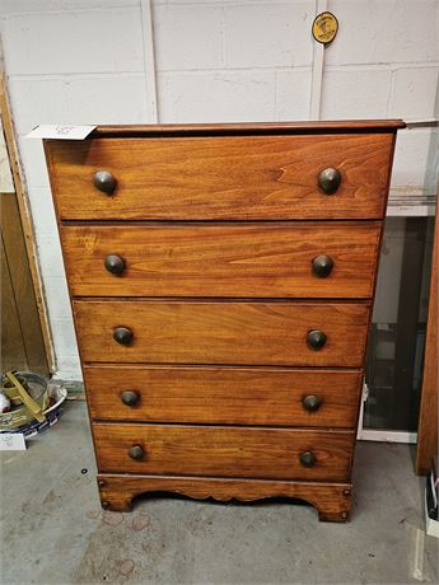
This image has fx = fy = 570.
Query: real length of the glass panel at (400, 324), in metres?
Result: ~0.748 metres
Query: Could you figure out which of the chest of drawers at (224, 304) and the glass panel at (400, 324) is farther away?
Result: the glass panel
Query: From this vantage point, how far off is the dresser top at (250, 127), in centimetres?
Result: ~131.8 centimetres
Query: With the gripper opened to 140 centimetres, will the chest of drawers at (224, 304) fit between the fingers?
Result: yes
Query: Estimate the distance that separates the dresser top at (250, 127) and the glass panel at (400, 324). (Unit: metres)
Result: ~1.010 metres
